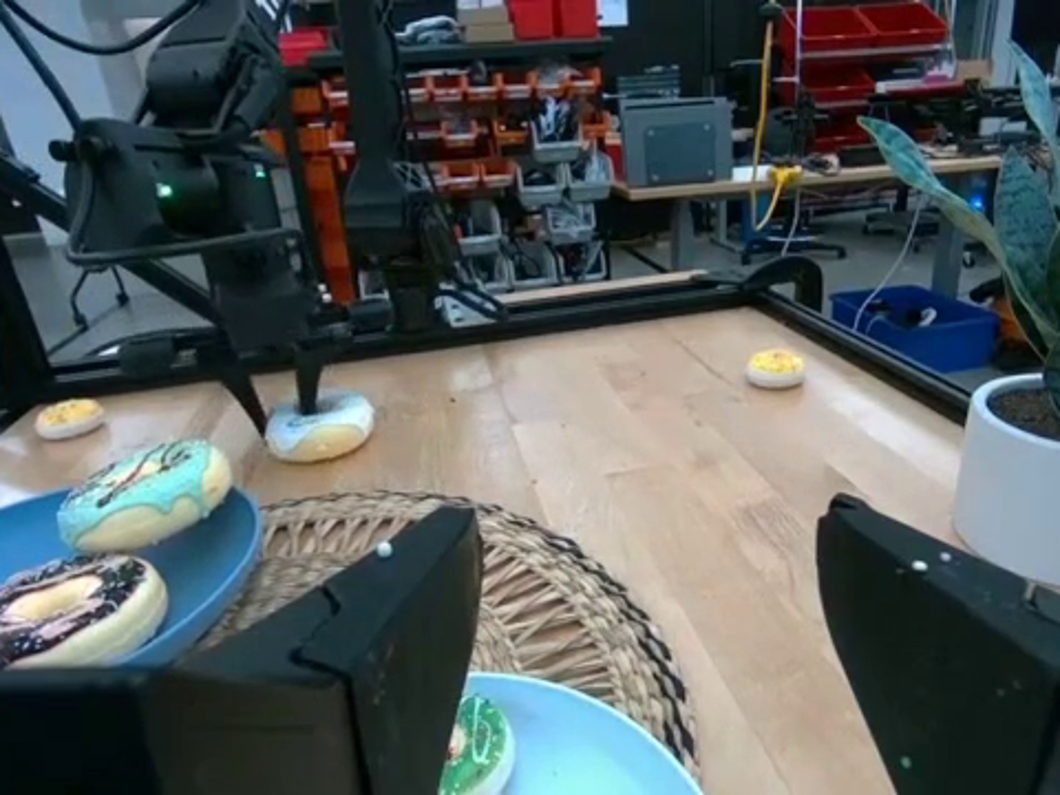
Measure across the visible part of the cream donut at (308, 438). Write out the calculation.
Actual size ≈ 7.7 cm
Edges: (268, 442), (375, 412)
Apparent size = √((375 - 268)² + (442 - 412)²) = 111 px
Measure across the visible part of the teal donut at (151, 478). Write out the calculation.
Actual size ≈ 7.4 cm
Edges: (57, 510), (203, 475)
Apparent size = √((203 - 57)² + (510 - 475)²) = 150 px
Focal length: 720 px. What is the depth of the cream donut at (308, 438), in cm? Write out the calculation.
Distance = focal length · actual size / apparent size = 720 · 7.7 / 111 = 49.9 cm
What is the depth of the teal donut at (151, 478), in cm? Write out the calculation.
Distance = focal length · actual size / apparent size = 720 · 7.4 / 150 = 35.5 cm
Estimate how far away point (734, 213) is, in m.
3.544
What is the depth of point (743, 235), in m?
3.479
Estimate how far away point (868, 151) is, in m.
2.628
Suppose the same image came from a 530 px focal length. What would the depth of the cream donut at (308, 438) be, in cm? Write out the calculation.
Distance = focal length · actual size / apparent size = 530 · 7.7 / 111 = 36.8 cm
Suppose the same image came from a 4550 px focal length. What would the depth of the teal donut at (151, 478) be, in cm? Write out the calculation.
Distance = focal length · actual size / apparent size = 4550 · 7.4 / 150 = 224.5 cm
